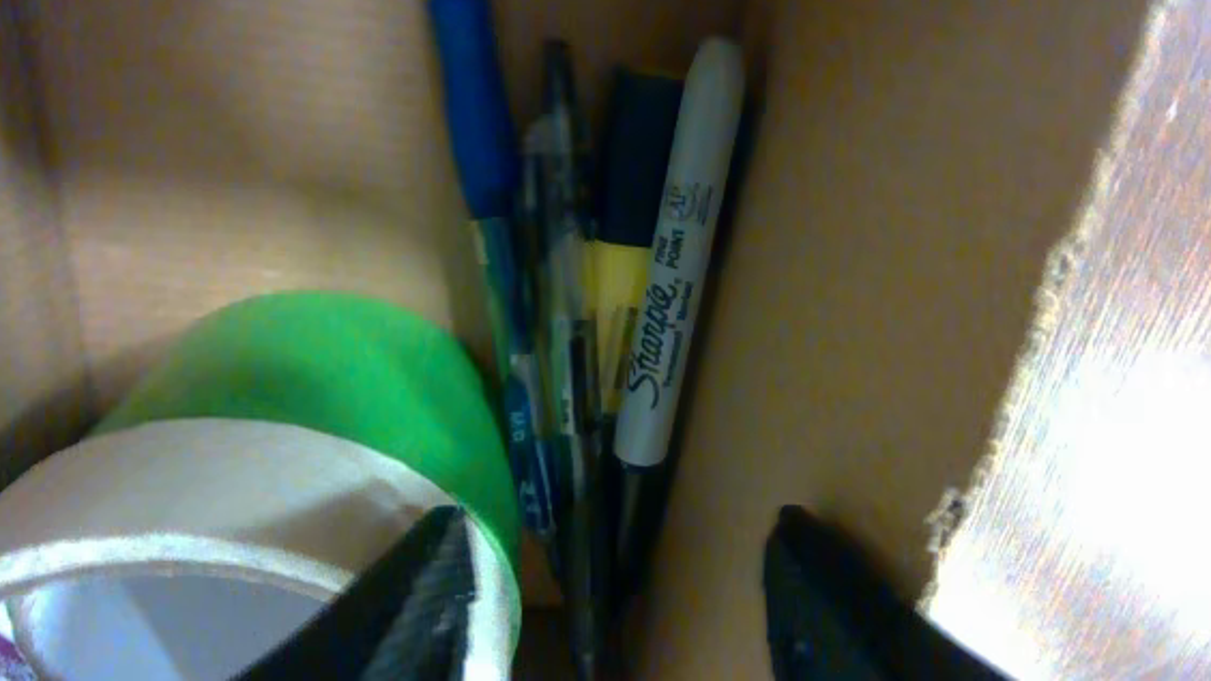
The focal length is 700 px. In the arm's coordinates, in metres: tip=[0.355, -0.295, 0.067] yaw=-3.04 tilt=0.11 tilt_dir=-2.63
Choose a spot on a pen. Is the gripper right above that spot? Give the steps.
Pen: at (460, 11)
Going straight down, the gripper lands at: (600, 339)
Error right in the picture ≈ -0.025 m
Error up in the picture ≈ 0.066 m
Picture right, in the arm's axes = (cos(yaw), sin(yaw)) = (cos(-3.04), sin(-3.04)) = (-0.995, -0.101)
Picture up, in the arm's axes = (-sin(yaw), cos(yaw)) = (0.101, -0.995)
Move = error right × picture right + error up × picture up = -0.025 × (-0.995, -0.101) + 0.066 × (0.101, -0.995) = (0.032, -0.063) m
Target = tip + move = (0.355, -0.295) + (0.032, -0.063) = (0.387, -0.358) m
Distance to move = √(0.032² + (-0.063)²) = 0.071 m
Lined up (within 0.02 m)? 0.071 ≥ 0.02, so no
